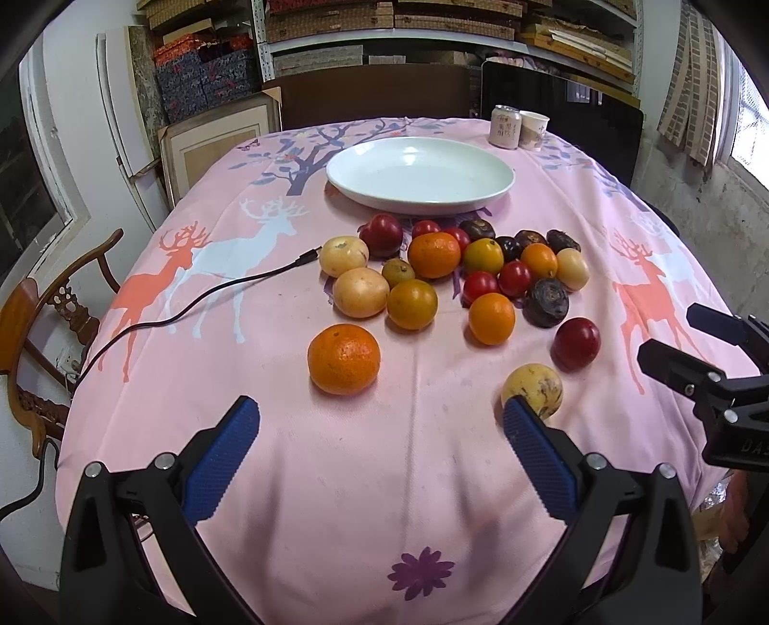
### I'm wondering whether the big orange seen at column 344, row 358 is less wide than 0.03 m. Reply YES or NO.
NO

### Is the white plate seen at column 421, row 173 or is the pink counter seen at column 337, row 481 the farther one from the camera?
The white plate is farther.

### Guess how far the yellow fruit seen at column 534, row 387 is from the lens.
Looks like 15.2 cm.

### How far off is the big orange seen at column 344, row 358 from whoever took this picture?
I'd say 17.1 cm.

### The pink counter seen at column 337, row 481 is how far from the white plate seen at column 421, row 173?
I'd say 40.0 cm.

